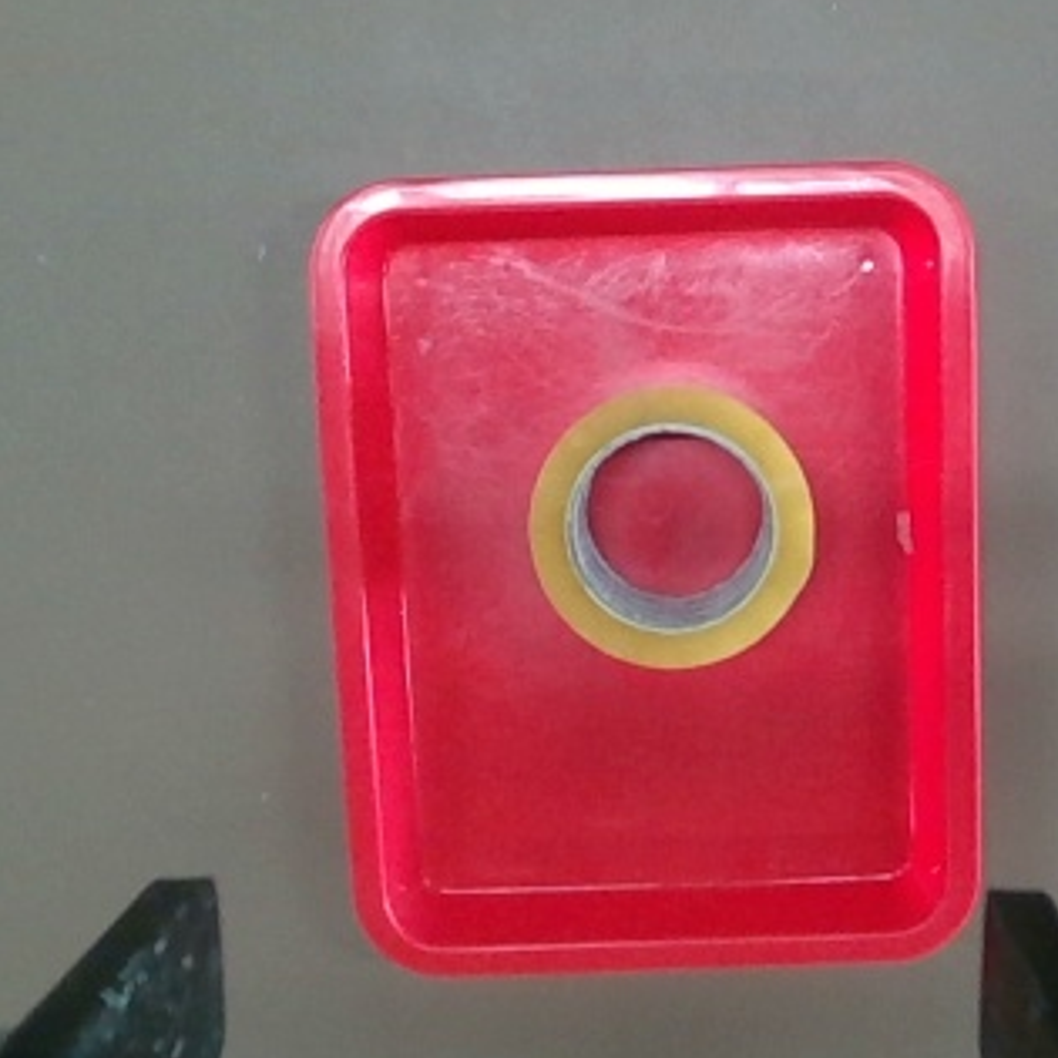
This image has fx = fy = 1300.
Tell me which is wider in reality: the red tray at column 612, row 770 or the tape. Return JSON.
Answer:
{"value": "red tray"}
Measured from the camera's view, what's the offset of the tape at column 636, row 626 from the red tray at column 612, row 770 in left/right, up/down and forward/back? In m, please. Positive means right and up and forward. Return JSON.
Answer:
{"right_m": 0.013, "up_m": 0.072, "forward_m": -0.058}
